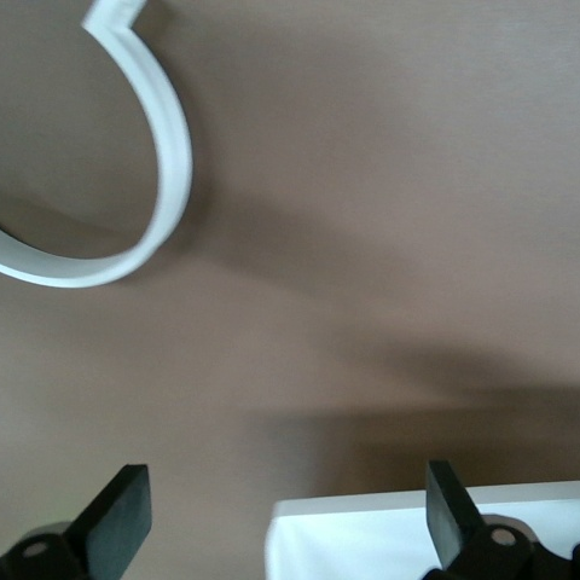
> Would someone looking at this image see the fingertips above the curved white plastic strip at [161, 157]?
No
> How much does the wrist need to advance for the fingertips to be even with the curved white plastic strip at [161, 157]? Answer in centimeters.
About 8 cm
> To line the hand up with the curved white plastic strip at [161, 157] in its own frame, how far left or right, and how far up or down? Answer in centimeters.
Left 7 cm, up 12 cm
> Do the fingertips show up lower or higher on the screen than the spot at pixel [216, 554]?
Higher
